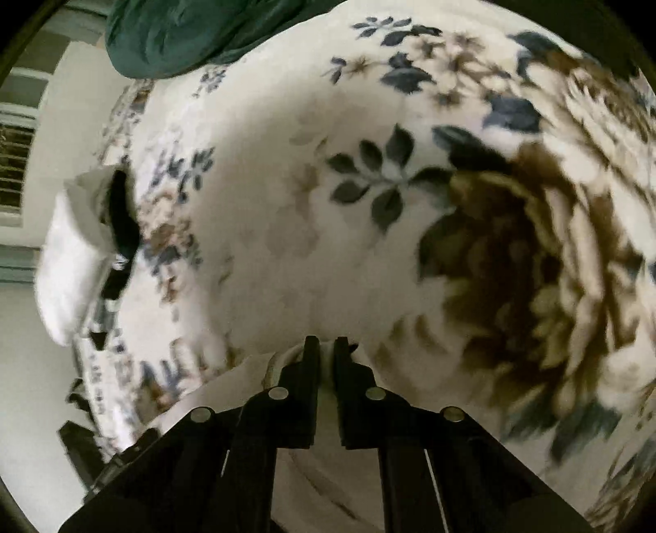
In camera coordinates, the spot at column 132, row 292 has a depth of 30.8cm.
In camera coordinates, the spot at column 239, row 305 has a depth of 19.6cm.
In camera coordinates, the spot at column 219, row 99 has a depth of 24.5cm.
